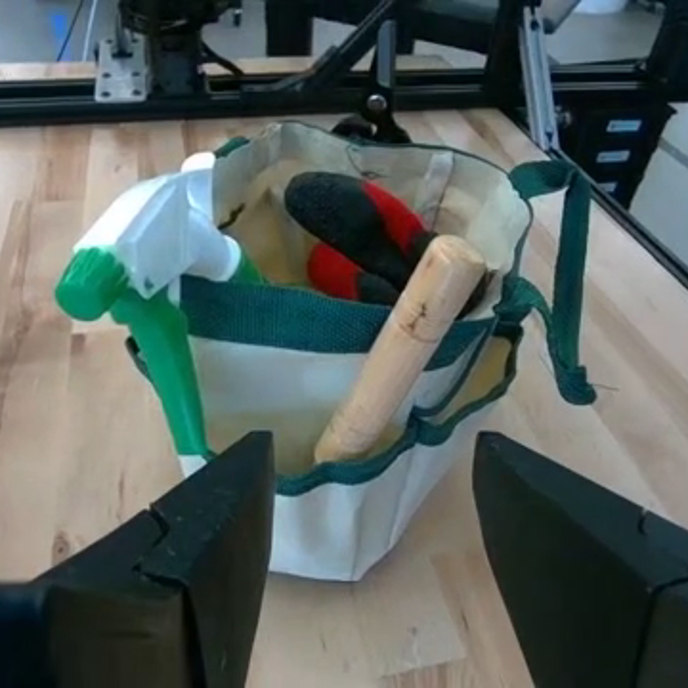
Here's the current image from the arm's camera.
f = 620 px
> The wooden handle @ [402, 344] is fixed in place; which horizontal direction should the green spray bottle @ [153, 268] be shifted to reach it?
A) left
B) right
B
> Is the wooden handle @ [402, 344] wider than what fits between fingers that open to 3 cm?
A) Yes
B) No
B
